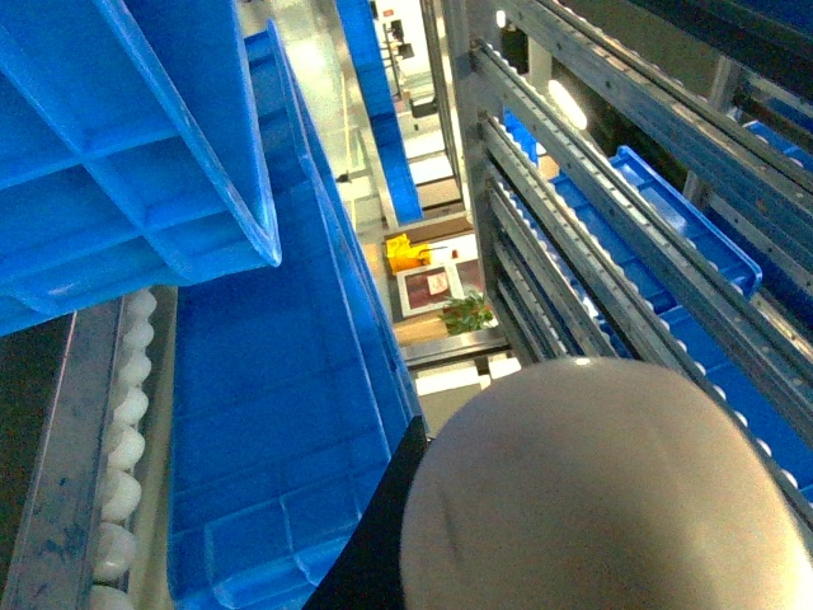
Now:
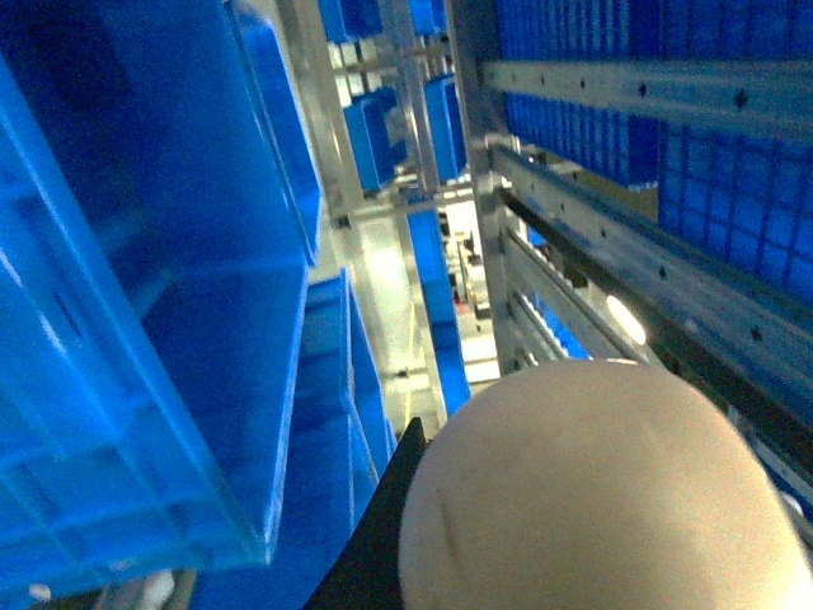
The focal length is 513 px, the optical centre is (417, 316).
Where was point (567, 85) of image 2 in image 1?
out of view
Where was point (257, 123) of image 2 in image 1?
out of view
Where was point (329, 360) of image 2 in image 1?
[275, 124]
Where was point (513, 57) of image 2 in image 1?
out of view
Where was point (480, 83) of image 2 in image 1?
out of view
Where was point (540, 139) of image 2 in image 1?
out of view
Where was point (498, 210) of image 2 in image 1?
out of view
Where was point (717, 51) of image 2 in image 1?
out of view
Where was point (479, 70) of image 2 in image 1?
out of view
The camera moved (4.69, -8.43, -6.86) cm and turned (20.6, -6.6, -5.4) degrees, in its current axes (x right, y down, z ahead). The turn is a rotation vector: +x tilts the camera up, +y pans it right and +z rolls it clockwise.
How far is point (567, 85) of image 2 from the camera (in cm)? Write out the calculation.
Match in image 1: out of view, so can't triangulate
Estimated depth ≈ 56.6 cm
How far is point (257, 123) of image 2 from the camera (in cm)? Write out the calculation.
Match in image 1: out of view, so can't triangulate
Estimated depth ≈ 51.9 cm
